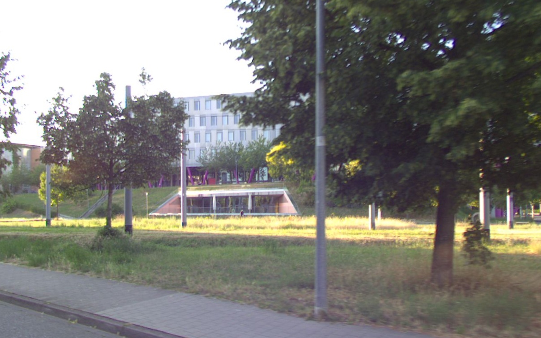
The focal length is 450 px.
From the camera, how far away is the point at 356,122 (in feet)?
21.4

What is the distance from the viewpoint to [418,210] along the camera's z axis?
373 inches

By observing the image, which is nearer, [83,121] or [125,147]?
[83,121]

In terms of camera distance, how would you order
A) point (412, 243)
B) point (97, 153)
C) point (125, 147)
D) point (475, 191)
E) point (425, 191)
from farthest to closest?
point (412, 243) → point (125, 147) → point (97, 153) → point (425, 191) → point (475, 191)

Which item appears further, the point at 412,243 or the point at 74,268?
the point at 412,243

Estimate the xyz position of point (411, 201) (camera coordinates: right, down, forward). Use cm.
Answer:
(234, 56, 793)

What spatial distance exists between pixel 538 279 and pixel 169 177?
421 inches

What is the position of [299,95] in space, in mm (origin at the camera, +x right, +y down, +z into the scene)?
(398, -1050, 6810)

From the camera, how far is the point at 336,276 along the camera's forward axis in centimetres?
955

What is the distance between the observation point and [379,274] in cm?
907

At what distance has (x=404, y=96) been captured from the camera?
6.26 m

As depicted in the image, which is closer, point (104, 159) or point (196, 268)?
point (196, 268)

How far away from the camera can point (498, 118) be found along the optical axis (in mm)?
5537

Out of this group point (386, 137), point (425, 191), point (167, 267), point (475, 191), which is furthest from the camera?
point (167, 267)

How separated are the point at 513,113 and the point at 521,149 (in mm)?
1785

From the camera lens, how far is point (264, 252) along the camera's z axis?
13.9 m

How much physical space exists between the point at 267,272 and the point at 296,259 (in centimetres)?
280

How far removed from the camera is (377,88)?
21.3 feet

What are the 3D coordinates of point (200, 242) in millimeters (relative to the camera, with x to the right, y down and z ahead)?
(-2816, 2873, 17452)

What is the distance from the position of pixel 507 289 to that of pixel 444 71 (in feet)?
13.2

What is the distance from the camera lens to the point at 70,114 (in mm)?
13738

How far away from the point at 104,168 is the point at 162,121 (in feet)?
8.55

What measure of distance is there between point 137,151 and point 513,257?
11.2m
